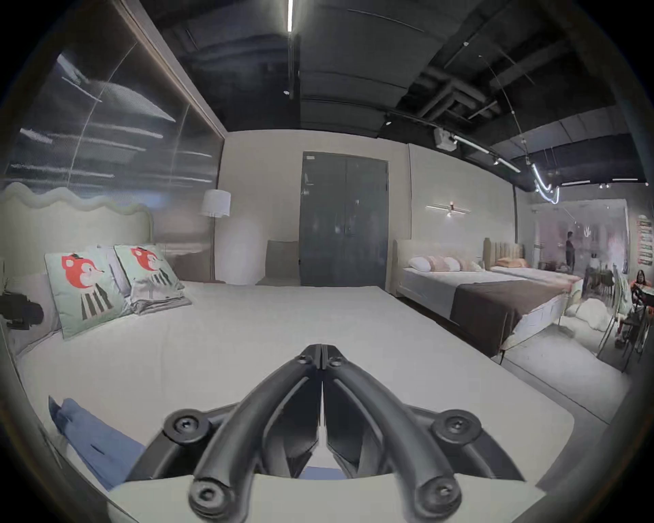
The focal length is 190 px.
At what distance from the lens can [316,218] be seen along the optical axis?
291.7cm

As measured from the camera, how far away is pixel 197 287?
3.777 feet

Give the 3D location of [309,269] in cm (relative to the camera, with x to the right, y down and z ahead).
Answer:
(-26.6, 10.0, 298.0)

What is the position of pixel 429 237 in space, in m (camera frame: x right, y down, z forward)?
(1.818, -0.450, 3.137)

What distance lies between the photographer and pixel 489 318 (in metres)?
1.131

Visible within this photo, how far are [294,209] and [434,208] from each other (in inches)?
97.64

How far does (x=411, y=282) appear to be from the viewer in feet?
8.313

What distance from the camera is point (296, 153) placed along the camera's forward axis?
2768mm

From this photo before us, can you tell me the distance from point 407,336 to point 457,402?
356 millimetres

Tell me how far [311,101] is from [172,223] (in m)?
2.330

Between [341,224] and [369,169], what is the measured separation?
1071mm

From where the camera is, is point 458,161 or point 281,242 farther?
point 458,161

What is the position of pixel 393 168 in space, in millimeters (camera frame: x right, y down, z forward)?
(1149, -1629, 2972)

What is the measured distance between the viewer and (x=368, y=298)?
3.783ft

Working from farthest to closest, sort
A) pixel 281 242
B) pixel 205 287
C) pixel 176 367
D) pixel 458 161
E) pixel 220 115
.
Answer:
pixel 458 161
pixel 220 115
pixel 281 242
pixel 205 287
pixel 176 367

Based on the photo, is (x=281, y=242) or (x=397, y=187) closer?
(x=281, y=242)

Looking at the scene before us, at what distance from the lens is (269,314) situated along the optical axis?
82.2 cm

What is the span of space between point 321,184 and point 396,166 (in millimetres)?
1377

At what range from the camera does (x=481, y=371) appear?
0.377 m

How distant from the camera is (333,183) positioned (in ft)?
9.484

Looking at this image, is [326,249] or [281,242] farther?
[326,249]

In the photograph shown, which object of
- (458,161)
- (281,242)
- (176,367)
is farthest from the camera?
(458,161)

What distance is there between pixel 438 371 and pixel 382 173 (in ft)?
10.422
